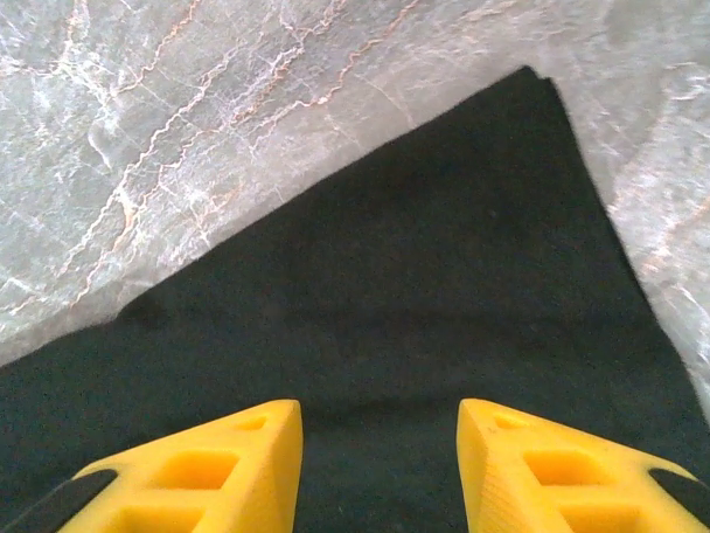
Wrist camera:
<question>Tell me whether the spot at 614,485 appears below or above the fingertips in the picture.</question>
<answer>Below.</answer>
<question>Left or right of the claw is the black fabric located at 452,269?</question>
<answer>Right.</answer>
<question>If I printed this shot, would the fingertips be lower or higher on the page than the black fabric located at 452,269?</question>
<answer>Lower.</answer>
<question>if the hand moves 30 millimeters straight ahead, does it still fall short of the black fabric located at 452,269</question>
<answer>Yes.</answer>
